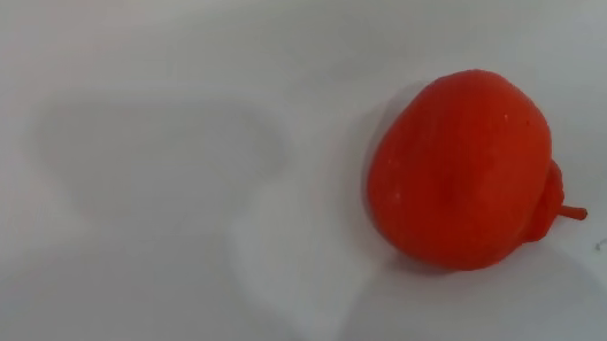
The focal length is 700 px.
The estimated depth of the red fruit near (x=465, y=187) from the camera is 270 millimeters.
The real-world width of the red fruit near (x=465, y=187) is close to 80 millimeters.
